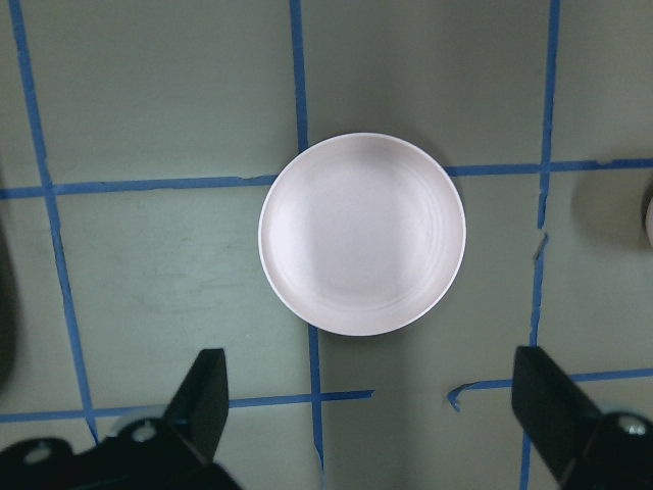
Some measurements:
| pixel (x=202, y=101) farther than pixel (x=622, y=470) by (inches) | 13.9 |
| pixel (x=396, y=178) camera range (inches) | 18.1 |
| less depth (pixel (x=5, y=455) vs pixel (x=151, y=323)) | pixel (x=5, y=455) |
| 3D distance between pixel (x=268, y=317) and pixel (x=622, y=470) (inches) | 16.7 |
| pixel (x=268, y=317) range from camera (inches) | 19.3 |
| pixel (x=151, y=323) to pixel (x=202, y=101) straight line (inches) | 8.8 |
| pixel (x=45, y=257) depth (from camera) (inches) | 18.0 |
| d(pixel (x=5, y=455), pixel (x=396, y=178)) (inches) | 15.8 |
